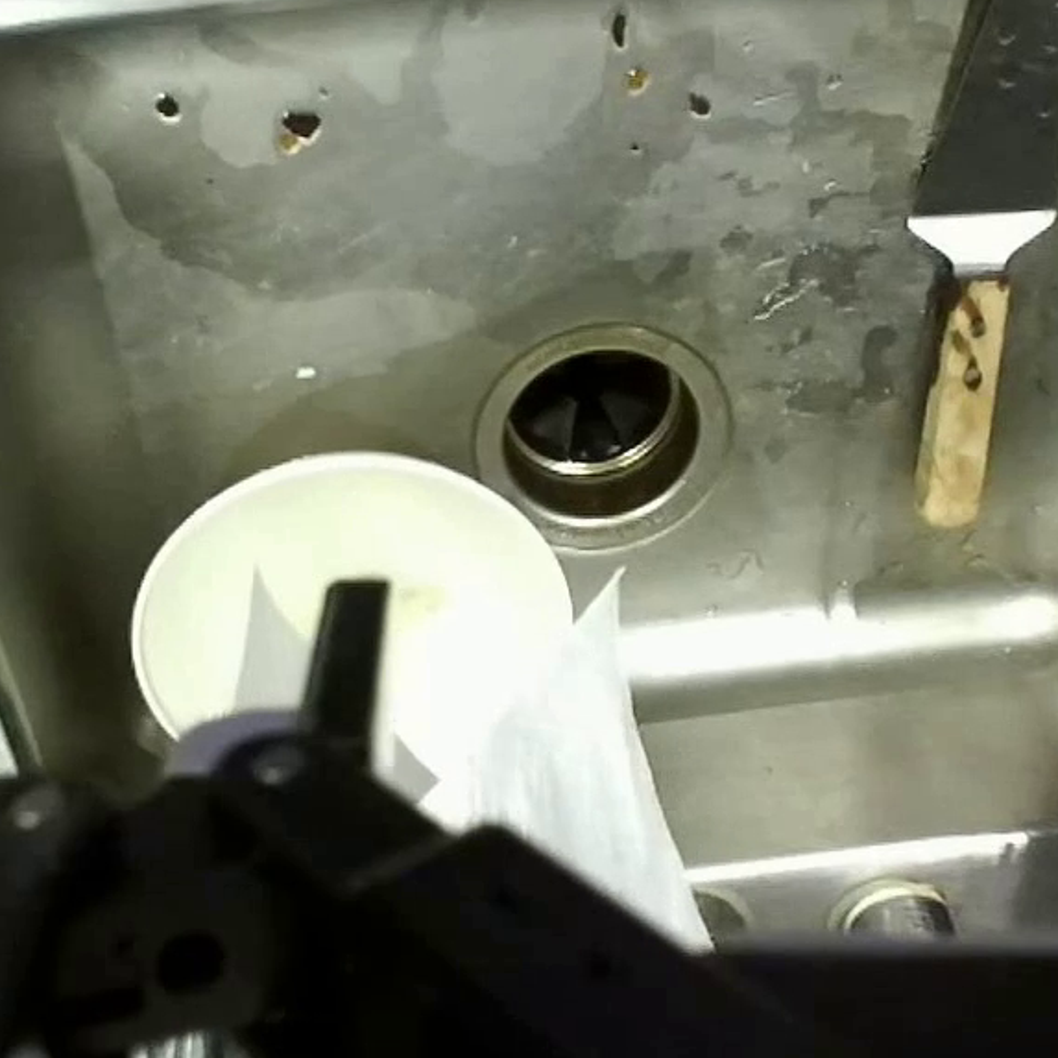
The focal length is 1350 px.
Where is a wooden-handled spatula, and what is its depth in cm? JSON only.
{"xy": [962, 392], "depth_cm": 57.2}
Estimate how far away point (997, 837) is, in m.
0.588
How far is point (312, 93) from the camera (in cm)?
49.5
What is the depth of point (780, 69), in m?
0.506
